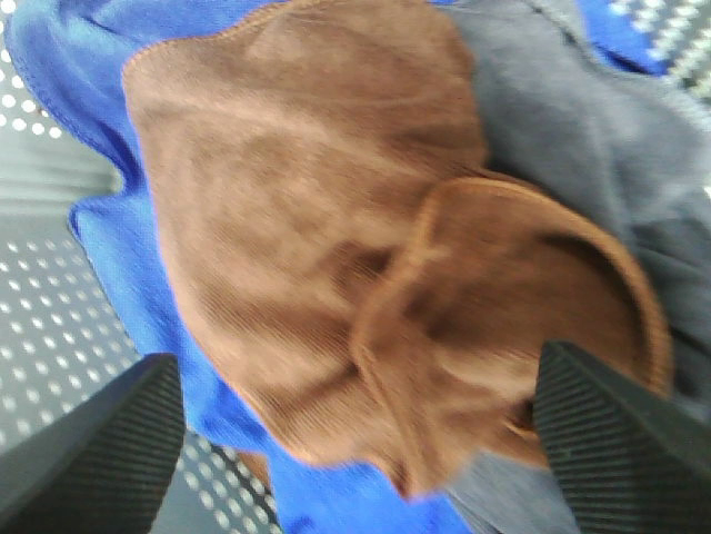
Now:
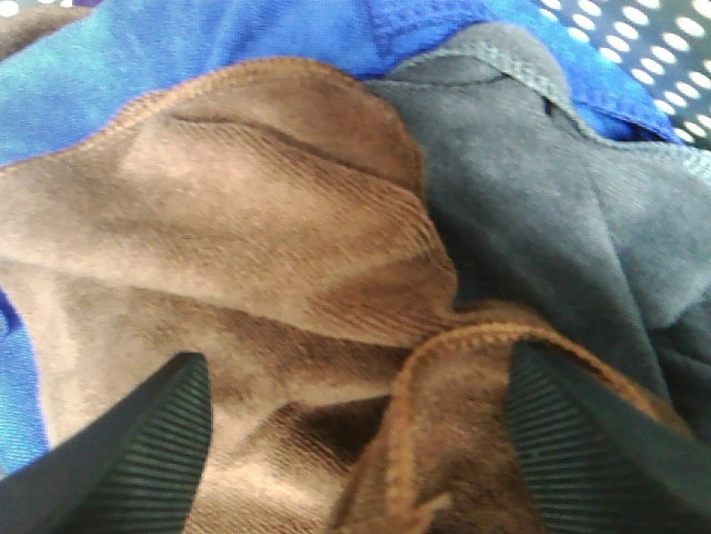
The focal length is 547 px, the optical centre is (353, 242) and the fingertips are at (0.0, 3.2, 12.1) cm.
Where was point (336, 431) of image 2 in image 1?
[383, 264]
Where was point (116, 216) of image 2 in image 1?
[247, 81]
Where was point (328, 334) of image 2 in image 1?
[391, 166]
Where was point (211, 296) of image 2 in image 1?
[315, 130]
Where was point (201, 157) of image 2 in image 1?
[313, 44]
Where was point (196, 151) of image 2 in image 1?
[309, 40]
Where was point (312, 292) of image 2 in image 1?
[386, 133]
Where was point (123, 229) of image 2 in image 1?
[255, 87]
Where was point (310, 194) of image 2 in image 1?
[389, 74]
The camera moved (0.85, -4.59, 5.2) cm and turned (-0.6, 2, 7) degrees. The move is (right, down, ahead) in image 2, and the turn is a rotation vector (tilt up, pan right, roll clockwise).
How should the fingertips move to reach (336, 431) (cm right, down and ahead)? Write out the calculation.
Same point in image 1: (383, 264)
Lens distortion: small
Corrected for the turn = (383, 264) rotated by (0.6, -2, -7) degrees = (366, 256)
Parallax in y = 256 − 431 = -175 px
Pixels from centre = 256 − 242 = 14 px
Depth = (focal length × move down − pixels from centre × move ahead) ÷ parallax = (547 × (-4.59) − 14 × 5.2) ÷ (-175) = (-2510.73 − 72.8) ÷ (-175) = -2583.53 ÷ (-175) = 14.8 cm
Right of the camera = (x − centre x) × depth ÷ focal length = (336 − 353) × 14.8 ÷ 547 = -0.5 cm
Down from the camera = (y − centre y) × depth ÷ focal length = (431 − 242) × 14.8 ÷ 547 = 5.1 cm
From the fingertips = (right, down, depth) − fingertips = (-0.5, 5.1, 14.8) − (0.0, 3.2, 12.1) = (-0.5, 1.9, 2.7) cm
Between the fingers? no
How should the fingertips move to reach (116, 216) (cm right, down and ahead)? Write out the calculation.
Same point in image 1: (247, 81)
Lens distortion: small
Corrected for the turn = (247, 81) rotated by (0.6, -2, -7) degrees = (207, 89)
Parallax in y = 89 − 216 = -127 px
Pixels from centre = 89 − 242 = -153 px
Depth = (focal length × move down − pixels from centre × move ahead) ÷ parallax = (547 × (-4.59) − (-153) × 5.2) ÷ (-127) = (-2510.73 − (-795.6)) ÷ (-127) = -1715.13 ÷ (-127) = 13.5 cm
Right of the camera = (x − centre x) × depth ÷ focal length = (116 − 353) × 13.5 ÷ 547 = -5.8 cm
Down from the camera = (y − centre y) × depth ÷ focal length = (216 − 242) × 13.5 ÷ 547 = -0.6 cm
From the fingertips = (right, down, depth) − fingertips = (-5.8, -0.6, 13.5) − (0.0, 3.2, 12.1) = (-5.8, -3.8, 1.4) cm
Between the fingers? no
